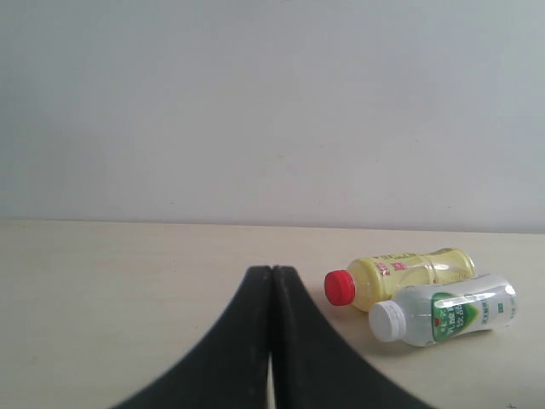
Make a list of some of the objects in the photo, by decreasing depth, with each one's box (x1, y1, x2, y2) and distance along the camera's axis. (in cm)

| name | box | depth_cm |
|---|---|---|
| yellow bottle | [324, 248, 474, 312] | 49.1 |
| white plastic bottle | [370, 274, 517, 346] | 43.6 |

